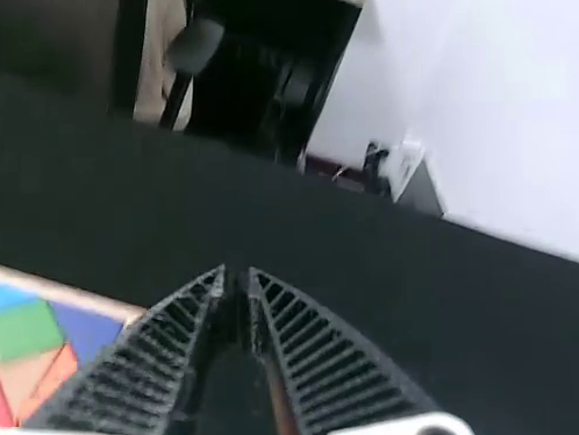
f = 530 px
Q: Is pixel (498, 405) further away from the camera than pixel (65, 138)?
A: nope
Q: Measure how much further back pixel (348, 68) is relative to pixel (567, 403). Reply in plain English.
A: It's 122.2 cm farther away.
Q: Give me the depth of pixel (150, 155). Reply in plain English.
A: Around 45.9 cm.
Q: Pixel (350, 197) is how far from the camera? Reply in plain English.
A: Pixel (350, 197) sits about 49.5 cm away.
Q: What is the direct line distance between pixel (348, 68) and pixel (150, 155)? Reply in plain English.
A: My estimate is 124.7 cm.
Q: Distance of pixel (574, 220) from camera < 100 cm?
A: yep
